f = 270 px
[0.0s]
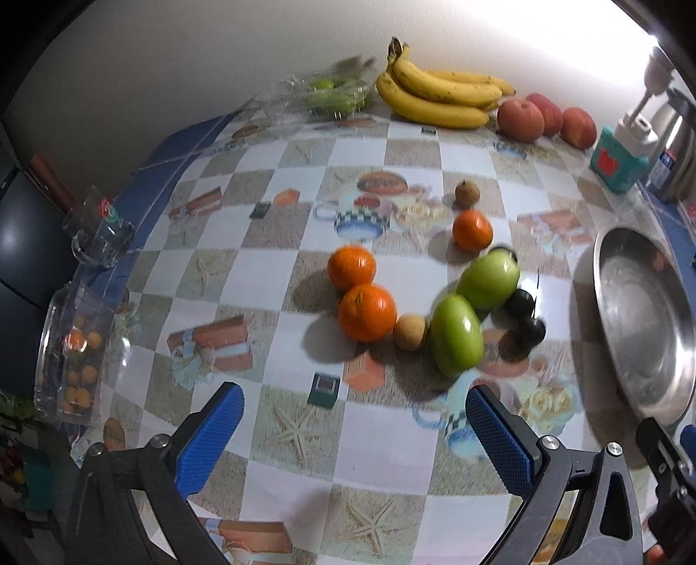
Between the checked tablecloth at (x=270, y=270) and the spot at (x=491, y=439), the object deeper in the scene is the checked tablecloth at (x=270, y=270).
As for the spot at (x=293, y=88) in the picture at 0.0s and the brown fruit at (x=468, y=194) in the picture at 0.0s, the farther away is the spot at (x=293, y=88) in the picture at 0.0s.
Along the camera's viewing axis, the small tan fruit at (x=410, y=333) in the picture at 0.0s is 17.5 cm out.
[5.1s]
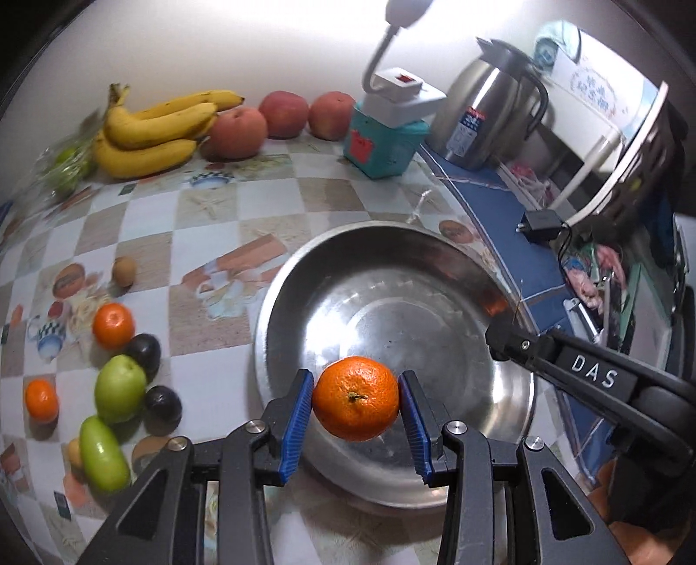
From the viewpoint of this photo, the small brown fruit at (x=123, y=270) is 15.6 cm away.
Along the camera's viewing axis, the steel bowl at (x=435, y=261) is 24.7 cm out.
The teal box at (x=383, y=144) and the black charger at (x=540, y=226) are 27.8 cm apart.
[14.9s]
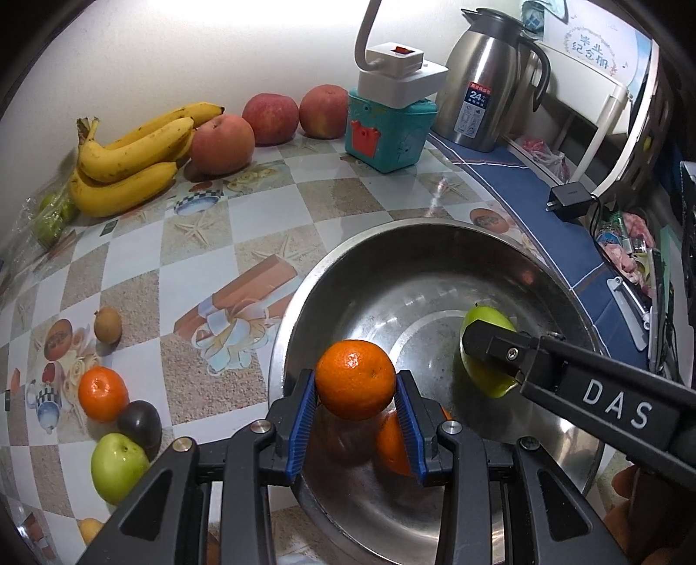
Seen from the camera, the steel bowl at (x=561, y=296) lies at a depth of 16.8 cm.
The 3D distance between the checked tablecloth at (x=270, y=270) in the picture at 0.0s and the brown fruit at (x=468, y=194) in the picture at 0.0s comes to 20.0 cm.
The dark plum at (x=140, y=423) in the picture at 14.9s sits 10.2 cm from the camera.
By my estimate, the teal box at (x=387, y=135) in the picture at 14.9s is 22.5 cm from the camera.
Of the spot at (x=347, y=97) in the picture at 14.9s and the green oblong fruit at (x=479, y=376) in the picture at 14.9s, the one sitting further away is the spot at (x=347, y=97) in the picture at 14.9s.
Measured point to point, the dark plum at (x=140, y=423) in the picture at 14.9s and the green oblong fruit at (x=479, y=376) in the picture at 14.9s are 18.6 cm apart.
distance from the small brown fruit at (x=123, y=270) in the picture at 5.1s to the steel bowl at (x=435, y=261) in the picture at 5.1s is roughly 28.1 cm
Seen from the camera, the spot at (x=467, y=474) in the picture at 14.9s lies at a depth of 5.5 cm.
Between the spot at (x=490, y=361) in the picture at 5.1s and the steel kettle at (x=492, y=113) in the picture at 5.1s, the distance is 40.7 cm.
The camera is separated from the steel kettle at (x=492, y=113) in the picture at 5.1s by 32.1 cm.
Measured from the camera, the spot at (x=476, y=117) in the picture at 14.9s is 30.9 cm away.
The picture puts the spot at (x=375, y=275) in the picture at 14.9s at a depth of 17.5 cm.
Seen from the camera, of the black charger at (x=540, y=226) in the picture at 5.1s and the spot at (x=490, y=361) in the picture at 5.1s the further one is the black charger at (x=540, y=226) in the picture at 5.1s.
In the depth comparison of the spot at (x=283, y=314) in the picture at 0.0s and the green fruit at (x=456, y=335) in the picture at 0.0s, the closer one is the green fruit at (x=456, y=335) in the picture at 0.0s.
